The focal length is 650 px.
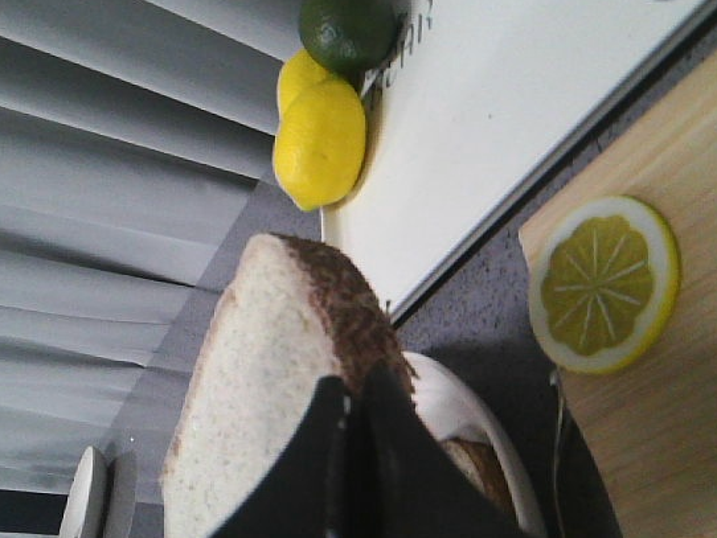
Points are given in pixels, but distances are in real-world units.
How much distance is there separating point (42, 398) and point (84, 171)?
0.483m

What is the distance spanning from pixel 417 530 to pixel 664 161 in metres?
0.173

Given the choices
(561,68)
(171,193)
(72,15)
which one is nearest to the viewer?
(561,68)

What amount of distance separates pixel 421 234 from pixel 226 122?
392mm

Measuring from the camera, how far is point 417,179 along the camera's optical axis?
0.374 metres

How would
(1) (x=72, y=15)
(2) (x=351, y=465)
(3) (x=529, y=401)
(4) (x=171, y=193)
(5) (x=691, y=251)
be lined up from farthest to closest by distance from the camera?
1. (4) (x=171, y=193)
2. (1) (x=72, y=15)
3. (3) (x=529, y=401)
4. (5) (x=691, y=251)
5. (2) (x=351, y=465)

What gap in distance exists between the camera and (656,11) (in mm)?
241

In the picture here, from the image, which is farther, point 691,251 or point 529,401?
point 529,401

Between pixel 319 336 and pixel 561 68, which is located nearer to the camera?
pixel 319 336

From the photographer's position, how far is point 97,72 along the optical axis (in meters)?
0.618

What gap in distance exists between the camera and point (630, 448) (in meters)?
0.190

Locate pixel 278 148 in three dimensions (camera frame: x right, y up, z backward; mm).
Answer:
(-54, 81, -434)

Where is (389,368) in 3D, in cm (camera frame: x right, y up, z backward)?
(0.6, -1.9, -12.4)

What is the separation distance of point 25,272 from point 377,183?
53.4cm

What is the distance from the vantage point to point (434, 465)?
0.082 m

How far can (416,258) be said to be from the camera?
35.3 cm

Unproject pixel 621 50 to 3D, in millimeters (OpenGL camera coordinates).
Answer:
(102, 85, -252)

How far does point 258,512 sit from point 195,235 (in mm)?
707

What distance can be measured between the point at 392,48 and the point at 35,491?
43.31 inches

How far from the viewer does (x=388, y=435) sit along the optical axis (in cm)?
9.0

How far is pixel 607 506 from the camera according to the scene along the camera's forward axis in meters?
0.212

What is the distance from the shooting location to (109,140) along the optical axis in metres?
0.662

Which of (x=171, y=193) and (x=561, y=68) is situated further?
(x=171, y=193)
